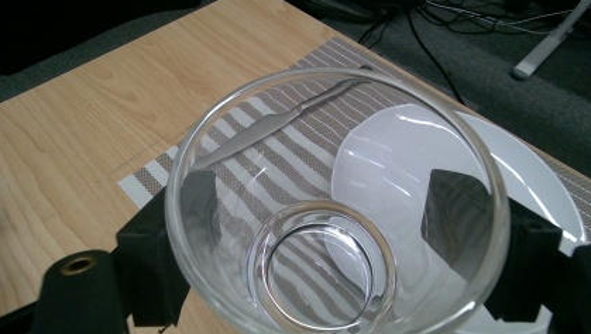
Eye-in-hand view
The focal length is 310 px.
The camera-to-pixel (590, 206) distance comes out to 270 mm.
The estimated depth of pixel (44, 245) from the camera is 235 mm.
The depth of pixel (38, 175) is 268 mm.
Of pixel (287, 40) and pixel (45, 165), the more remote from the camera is pixel (287, 40).
